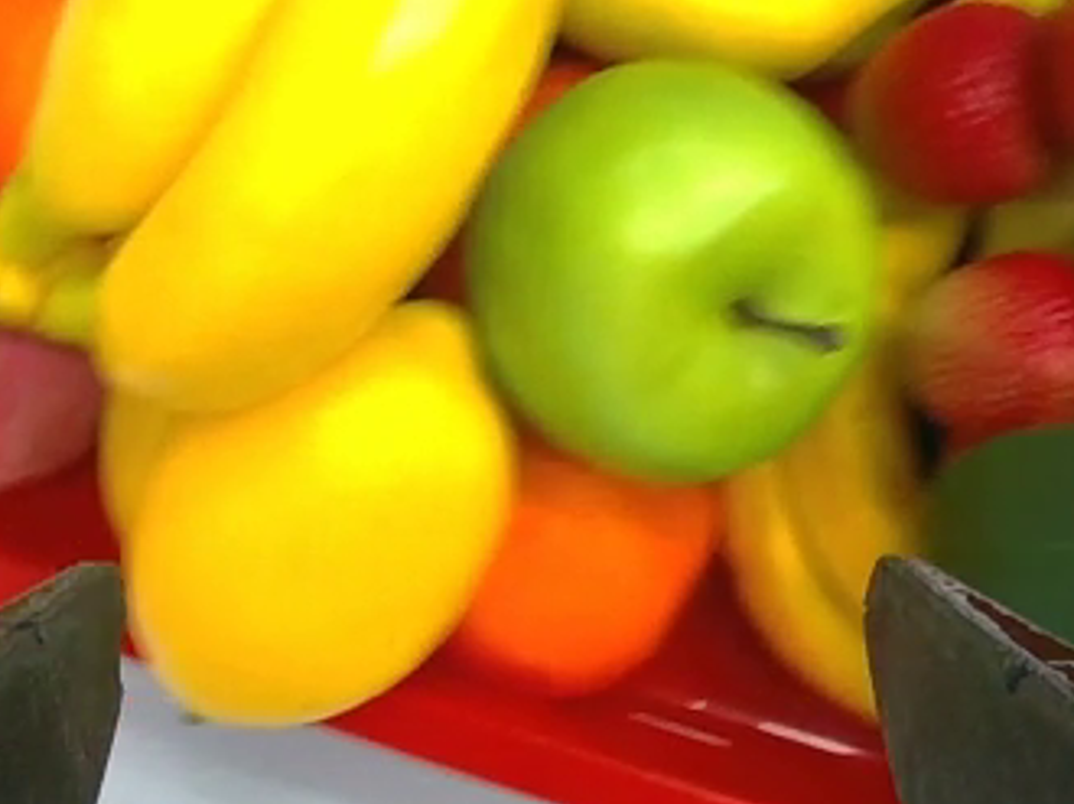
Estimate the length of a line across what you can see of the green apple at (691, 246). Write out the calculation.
Actual span ~ 7.5 cm
Opposite edges: (544, 435), (806, 102)
Span in pixels = sqrt((806 - 544)**2 + (435 - 102)**2) = 424 px
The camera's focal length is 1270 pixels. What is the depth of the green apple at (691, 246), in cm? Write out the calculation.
Distance from the camera = focal length * actual span / span in pixels = 1270 * 7.5 / 424 = 22.5 cm
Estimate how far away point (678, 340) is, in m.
0.22
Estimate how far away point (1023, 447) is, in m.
0.20
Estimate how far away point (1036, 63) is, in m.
0.22
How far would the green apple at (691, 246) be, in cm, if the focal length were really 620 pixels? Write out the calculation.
Distance from the camera = focal length * actual span / span in pixels = 620 * 7.5 / 424 = 11.0 cm
